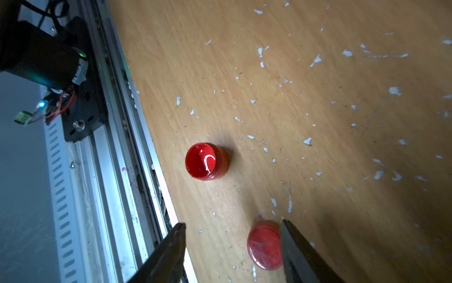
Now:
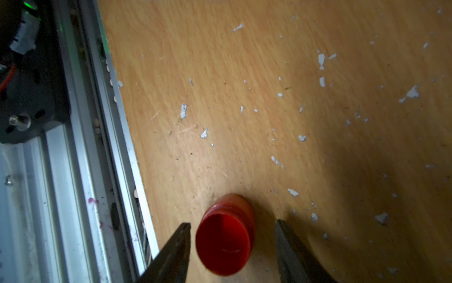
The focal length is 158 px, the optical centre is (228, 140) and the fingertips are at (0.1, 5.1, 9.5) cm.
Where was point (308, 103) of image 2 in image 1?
[255, 79]
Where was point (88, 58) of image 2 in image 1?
[116, 83]
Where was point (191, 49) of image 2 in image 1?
[180, 62]
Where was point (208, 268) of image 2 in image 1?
[193, 176]
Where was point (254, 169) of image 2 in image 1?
[225, 128]
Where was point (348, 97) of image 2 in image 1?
[278, 70]
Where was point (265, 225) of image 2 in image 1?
[235, 161]
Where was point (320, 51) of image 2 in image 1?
[259, 46]
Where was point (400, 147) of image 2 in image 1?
[314, 94]
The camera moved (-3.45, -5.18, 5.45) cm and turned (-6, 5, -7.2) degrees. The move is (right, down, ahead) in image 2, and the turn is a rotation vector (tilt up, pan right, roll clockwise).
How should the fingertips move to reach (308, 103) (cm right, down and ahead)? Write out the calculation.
Match in image 1: (255, 79)
Lens distortion: small
Corrected for the turn = (255, 79) rotated by (6, -5, 7.2) degrees = (251, 63)
Shift in x = 251 − 308 = -57 px
Pixels from centre = 251 − 228 = 23 px
Depth = (focal length × move right − pixels from centre × move ahead) / shift = (158 × (-3.45) − 23 × 5.45) / (-57) = (-545.1 − 125.35) / (-57) = -670.45 / (-57) = 11.8 cm
Right of the camera ≈ 6.0 cm
Down from the camera ≈ -2.5 cm
From the fingertips = (right, down, depth) − fingertips = (6.0, -2.5, 11.8) − (0.1, 5.1, 9.5) = (5.9, -7.6, 2.3) cm
Between the fingers? no
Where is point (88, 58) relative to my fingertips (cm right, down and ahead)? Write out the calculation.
Match in image 1: (116, 83)
Lens distortion: small
Corrected for the turn = (116, 83) rotated by (6, -5, 7.2) degrees = (98, 42)
Shift in y = 42 − 58 = -16 px
Pixels from centre = 42 − 140 = -98 px
Depth = (focal length × move down − pixels from centre × move ahead) / shift = (158 × (-5.18) − (-98) × 5.45) / (-16) = (-818.44 − (-534.1)) / (-16) = -284.34 / (-16) = 17.8 cm
Right of the camera ≈ -15.9 cm
Down from the camera ≈ -8.6 cm
From the fingertips = (right, down, depth) − fingertips = (-15.9, -8.6, 17.8) − (0.1, 5.1, 9.5) = (-16.0, -13.7, 8.3) cm
Between the fingers? no
